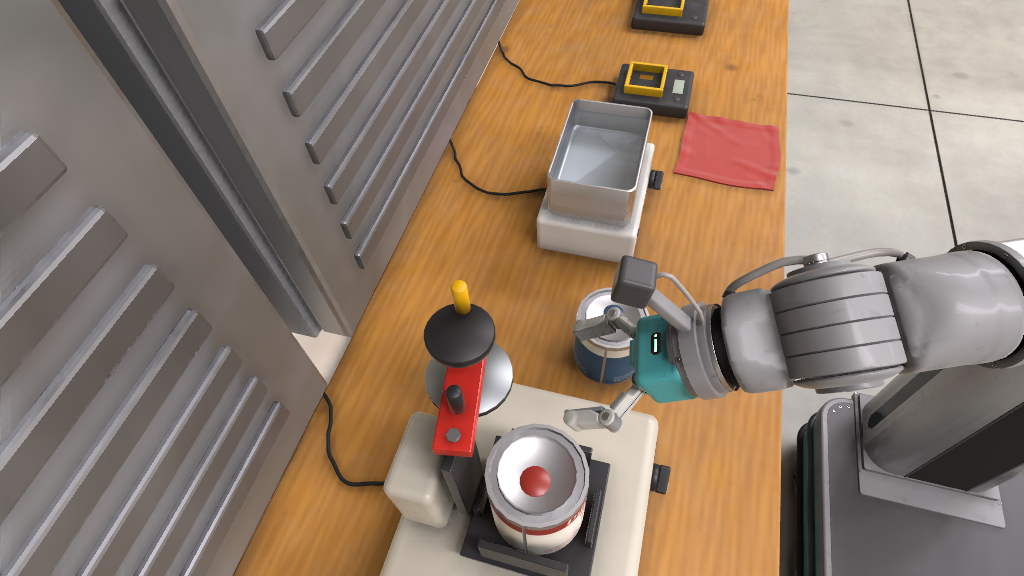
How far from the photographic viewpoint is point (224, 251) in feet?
0.652

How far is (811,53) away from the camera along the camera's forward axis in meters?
2.895

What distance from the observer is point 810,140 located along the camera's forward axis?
2.536 metres

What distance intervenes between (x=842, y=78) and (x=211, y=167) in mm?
3209

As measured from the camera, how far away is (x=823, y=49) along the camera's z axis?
9.544 ft

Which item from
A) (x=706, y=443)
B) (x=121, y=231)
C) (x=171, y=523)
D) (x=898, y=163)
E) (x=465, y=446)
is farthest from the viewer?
(x=898, y=163)

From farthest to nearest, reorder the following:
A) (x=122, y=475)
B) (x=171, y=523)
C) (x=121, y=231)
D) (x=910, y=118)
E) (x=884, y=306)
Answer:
1. (x=910, y=118)
2. (x=884, y=306)
3. (x=171, y=523)
4. (x=122, y=475)
5. (x=121, y=231)

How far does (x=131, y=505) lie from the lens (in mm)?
176

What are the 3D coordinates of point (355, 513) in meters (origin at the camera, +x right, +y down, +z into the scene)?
(-0.227, 0.328, 0.843)

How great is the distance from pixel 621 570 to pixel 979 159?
2660 millimetres

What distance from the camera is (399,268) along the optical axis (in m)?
1.100

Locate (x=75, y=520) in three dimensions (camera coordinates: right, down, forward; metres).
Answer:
(-0.118, 0.063, 0.157)

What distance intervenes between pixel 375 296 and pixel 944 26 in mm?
3394

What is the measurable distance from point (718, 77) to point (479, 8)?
3.818 ft

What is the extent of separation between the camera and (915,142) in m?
2.496

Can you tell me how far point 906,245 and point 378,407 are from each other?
7.008 feet

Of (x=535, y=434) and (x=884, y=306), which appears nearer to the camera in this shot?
(x=884, y=306)

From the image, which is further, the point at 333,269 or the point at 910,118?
the point at 910,118

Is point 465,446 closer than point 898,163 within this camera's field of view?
Yes

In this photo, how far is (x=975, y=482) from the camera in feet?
4.425

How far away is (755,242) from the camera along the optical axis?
1092 mm

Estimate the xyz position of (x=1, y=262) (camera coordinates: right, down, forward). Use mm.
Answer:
(-114, -6, 129)

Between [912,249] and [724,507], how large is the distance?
1.860m
